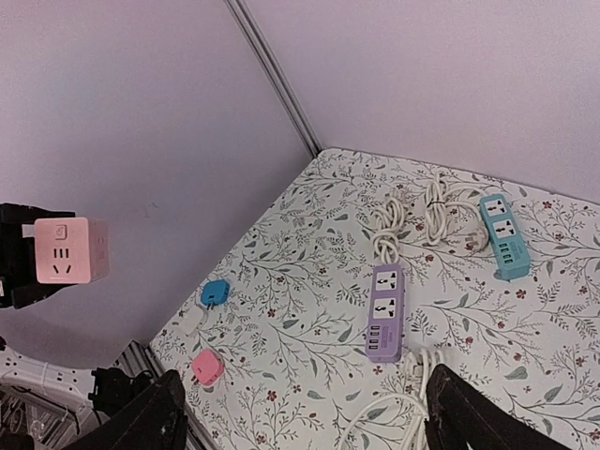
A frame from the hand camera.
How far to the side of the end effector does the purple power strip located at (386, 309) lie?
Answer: 129 millimetres to the right.
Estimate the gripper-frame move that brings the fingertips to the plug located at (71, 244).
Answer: 200 millimetres to the left / 25 millimetres down / 139 millimetres forward.
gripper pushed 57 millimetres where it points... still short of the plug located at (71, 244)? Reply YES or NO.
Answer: YES.
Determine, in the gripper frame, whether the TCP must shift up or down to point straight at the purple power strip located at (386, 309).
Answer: Down.
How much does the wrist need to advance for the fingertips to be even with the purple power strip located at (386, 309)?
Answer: 301 millimetres.
